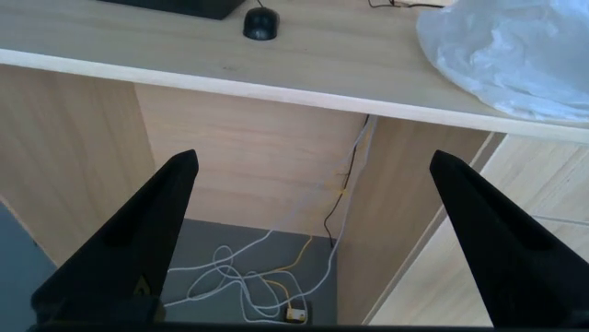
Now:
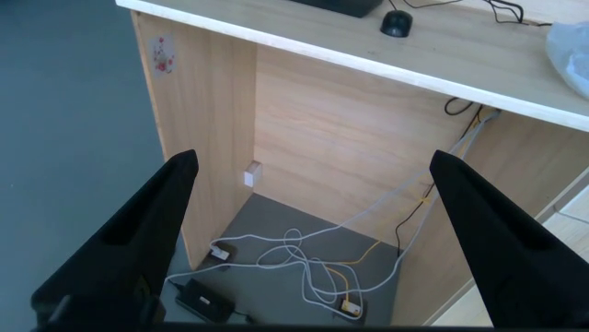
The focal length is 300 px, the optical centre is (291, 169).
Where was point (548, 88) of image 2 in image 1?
[422, 82]
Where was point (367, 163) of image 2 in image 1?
[282, 165]
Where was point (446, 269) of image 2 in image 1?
[374, 262]
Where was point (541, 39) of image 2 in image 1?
[413, 23]
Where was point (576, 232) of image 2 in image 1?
hidden
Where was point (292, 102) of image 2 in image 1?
[185, 115]
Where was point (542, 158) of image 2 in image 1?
[435, 143]
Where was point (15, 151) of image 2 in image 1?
out of view
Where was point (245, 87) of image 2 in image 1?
[121, 108]
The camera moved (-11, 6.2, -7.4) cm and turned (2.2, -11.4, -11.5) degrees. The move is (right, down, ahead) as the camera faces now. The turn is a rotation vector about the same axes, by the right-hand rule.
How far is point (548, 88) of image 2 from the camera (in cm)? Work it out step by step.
Match in image 1: (422, 82)
Lens distortion: too large to triangulate
Depth ≈ 43.8 cm
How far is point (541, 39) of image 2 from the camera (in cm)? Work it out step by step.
Match in image 1: (413, 23)
Lens distortion: too large to triangulate
Depth ≈ 57.0 cm
